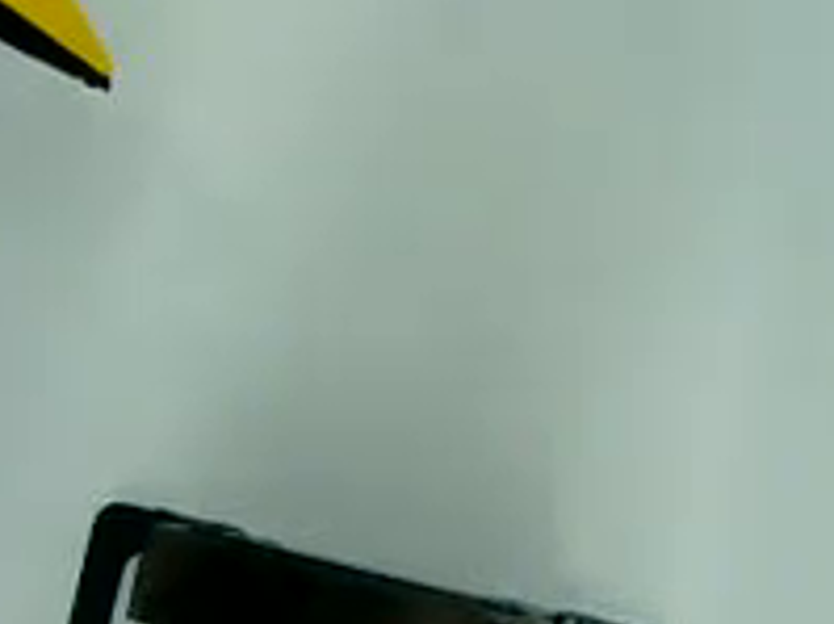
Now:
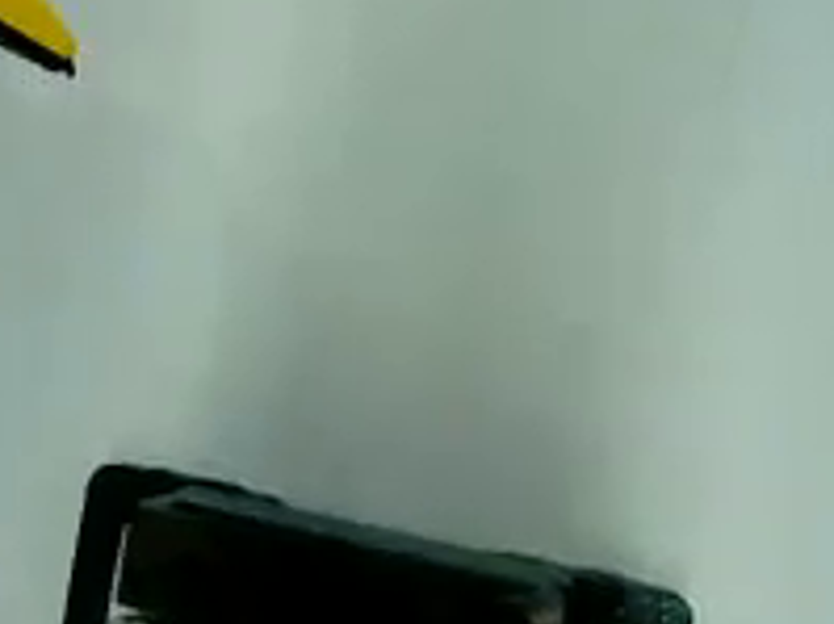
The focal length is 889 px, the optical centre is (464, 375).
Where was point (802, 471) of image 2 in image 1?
[769, 514]
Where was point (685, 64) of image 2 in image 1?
[659, 142]
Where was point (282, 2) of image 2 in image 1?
[290, 76]
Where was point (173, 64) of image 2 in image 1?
[186, 129]
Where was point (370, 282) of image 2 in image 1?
[366, 336]
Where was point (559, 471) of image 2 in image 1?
[540, 513]
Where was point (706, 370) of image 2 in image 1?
[678, 421]
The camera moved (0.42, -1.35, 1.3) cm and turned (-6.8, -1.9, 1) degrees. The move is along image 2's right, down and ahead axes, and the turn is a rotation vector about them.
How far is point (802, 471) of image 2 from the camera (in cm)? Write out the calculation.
Match in image 1: (769, 514)
Lens distortion: too large to triangulate
Estimated depth ≈ 18.7 cm
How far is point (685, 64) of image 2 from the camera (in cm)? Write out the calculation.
Match in image 1: (659, 142)
Lens distortion: too large to triangulate
Estimated depth ≈ 20.1 cm
